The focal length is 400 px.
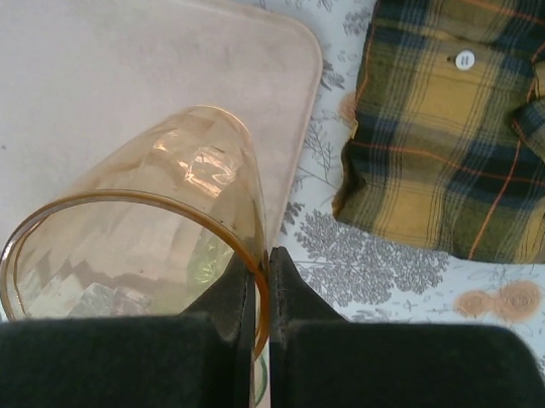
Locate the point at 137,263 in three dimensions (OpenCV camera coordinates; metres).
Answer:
(-0.060, 0.026, 0.176)

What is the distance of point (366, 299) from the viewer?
0.382 metres

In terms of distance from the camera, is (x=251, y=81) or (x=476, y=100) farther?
(x=251, y=81)

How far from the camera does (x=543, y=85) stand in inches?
11.47

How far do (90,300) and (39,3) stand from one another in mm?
268

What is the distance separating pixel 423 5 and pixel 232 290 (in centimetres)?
25.8

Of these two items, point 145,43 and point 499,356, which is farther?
point 145,43

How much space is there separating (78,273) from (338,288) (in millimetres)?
269

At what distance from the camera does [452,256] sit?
337mm

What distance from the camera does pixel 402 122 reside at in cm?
29.5

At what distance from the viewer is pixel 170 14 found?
0.304m

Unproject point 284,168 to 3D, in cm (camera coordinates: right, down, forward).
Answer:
(1.0, -3.0, 34.0)

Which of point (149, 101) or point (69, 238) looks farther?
point (149, 101)

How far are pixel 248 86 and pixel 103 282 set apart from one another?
208 millimetres

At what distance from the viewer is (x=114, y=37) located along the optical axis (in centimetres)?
31.0

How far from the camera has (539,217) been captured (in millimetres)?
332

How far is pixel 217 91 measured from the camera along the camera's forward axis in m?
0.321
